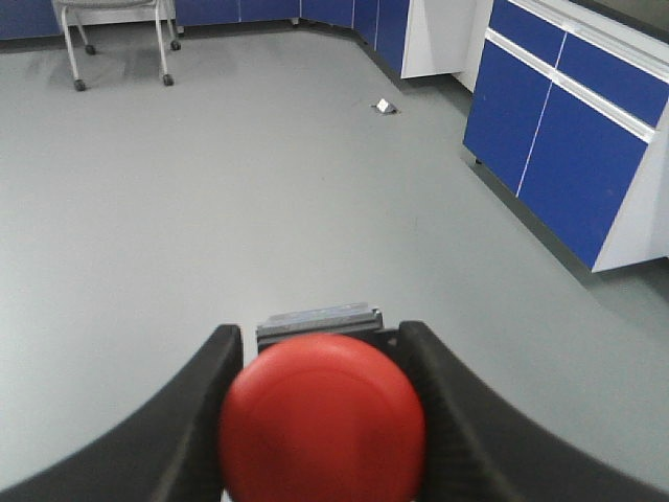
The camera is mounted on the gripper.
> Which one is less deep in the scene, pixel x=340, y=48 or pixel x=401, y=168?
pixel x=401, y=168
> Work out which of pixel x=652, y=22 and pixel x=373, y=95 is closer to the camera.
pixel x=652, y=22
> i need the depth for pixel x=39, y=358
Roughly is fine. Don't use digits.
one hundred thirty-six centimetres
> Compute the depth of pixel x=457, y=342 in camera coordinates. Roughly is fine. Don't use digits.
one hundred forty-one centimetres
> Tell me how far into the scene pixel x=91, y=389 sits, measured from the camera. Roughly is fine. Don't use digits.
one hundred twenty-nine centimetres
> I need the actual distance from pixel x=652, y=22 to pixel x=401, y=168, not the on-screen one. Roughly is fine. Don't use digits.
one hundred three centimetres
> How long would a straight line from pixel x=39, y=358 to pixel x=340, y=48 be? Roughly is fine. Don't use digits.
two hundred forty-three centimetres
